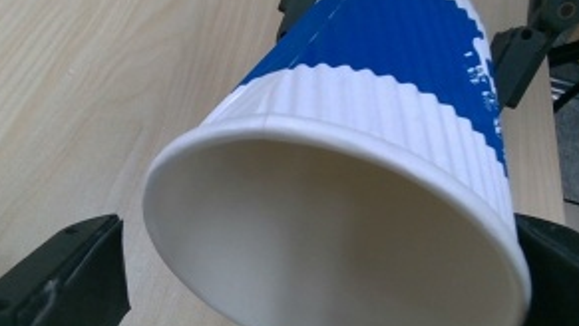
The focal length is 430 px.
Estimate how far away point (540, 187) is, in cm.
23.9
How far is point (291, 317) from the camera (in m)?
0.110
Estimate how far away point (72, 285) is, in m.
0.072
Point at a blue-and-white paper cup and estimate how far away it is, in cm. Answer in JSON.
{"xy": [365, 287], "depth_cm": 11.0}
